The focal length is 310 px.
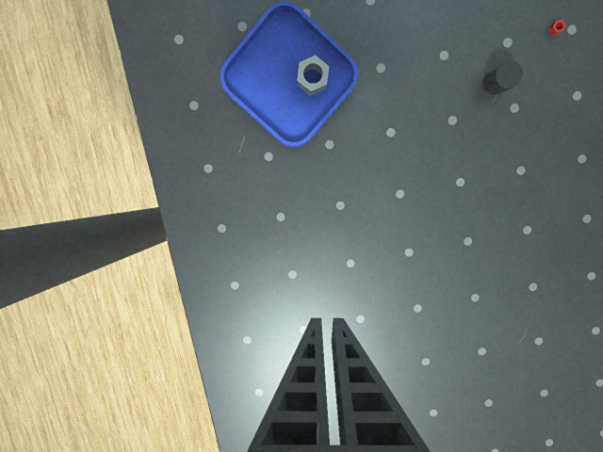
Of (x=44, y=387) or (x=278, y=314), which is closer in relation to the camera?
(x=278, y=314)

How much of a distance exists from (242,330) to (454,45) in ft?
1.085

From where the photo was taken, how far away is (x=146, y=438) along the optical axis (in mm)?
1230

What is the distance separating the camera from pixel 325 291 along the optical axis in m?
0.309

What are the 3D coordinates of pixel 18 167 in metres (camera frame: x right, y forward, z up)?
(-0.987, 1.097, 0.205)

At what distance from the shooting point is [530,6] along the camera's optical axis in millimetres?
277

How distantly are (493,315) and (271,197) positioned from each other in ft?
0.814

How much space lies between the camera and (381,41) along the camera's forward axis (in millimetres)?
280

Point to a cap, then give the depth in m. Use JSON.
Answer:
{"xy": [502, 77], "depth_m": 0.266}

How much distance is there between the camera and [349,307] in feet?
1.020

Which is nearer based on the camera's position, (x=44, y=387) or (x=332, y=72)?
(x=332, y=72)

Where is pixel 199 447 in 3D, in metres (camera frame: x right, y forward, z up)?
(-0.402, 1.236, -0.872)

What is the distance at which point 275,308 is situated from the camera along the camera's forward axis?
31.1 cm

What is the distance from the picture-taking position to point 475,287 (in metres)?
0.309

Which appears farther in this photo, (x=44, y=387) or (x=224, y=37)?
(x=44, y=387)

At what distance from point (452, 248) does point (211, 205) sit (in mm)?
235

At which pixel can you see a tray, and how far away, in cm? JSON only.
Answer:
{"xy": [275, 74], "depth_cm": 28.0}

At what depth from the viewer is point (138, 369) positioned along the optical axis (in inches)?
47.00

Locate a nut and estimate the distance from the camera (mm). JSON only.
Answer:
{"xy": [312, 65], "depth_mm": 271}

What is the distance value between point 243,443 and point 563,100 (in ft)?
1.501
